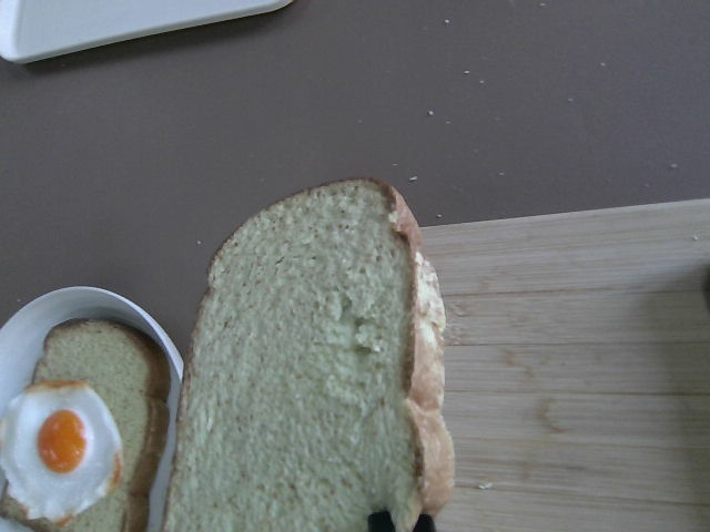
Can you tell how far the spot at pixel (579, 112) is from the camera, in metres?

0.27 metres.

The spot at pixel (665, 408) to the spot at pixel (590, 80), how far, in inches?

7 inches.

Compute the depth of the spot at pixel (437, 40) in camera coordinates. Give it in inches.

12 inches.

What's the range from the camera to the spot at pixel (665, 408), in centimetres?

23 centimetres.

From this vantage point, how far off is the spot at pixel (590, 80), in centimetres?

27 centimetres.

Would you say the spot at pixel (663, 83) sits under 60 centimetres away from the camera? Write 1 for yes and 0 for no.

1

